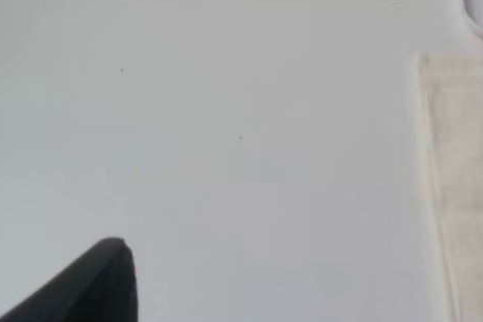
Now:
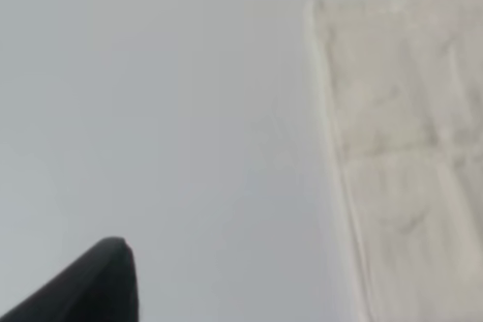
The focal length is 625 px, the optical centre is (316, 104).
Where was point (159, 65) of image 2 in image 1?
[271, 104]
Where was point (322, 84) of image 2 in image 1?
[423, 136]
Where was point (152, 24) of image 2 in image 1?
[267, 66]
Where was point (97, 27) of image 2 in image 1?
[217, 64]
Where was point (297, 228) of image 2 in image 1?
[392, 272]
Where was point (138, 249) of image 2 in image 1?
[240, 273]
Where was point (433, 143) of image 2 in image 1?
out of view
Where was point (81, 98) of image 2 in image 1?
[198, 127]
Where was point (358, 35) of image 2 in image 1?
[461, 93]
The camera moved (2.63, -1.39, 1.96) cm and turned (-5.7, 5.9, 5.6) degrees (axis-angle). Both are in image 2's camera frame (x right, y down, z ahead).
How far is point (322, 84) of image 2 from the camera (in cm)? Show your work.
Match in image 1: (423, 136)
Lens distortion: small
Corrected for the turn = (423, 136) rotated by (5.7, -5.9, -5.6) degrees = (357, 66)
Disparity in x = 357 - 322 = 35 px
Pixels from centre = 357 - 316 = 41 px
Depth = (focal length * move right - pixels from centre * move ahead) / disparity = (625 * 2.63 - 41 * 1.96) / 35 = (1643.75 - 80.36) / 35 = 1563.39 / 35 = 44.7 cm
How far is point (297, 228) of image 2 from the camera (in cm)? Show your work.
Match in image 1: (392, 272)
Lens distortion: small
Corrected for the turn = (392, 272) rotated by (5.7, -5.9, -5.6) degrees = (339, 201)
Disparity in x = 339 - 297 = 42 px
Pixels from centre = 339 - 316 = 23 px
Depth = (focal length * move right - pixels from centre * move ahead) / disparity = (625 * 2.63 - 23 * 1.96) / 42 = (1643.75 - 45.08) / 42 = 1598.67 / 42 = 38.1 cm
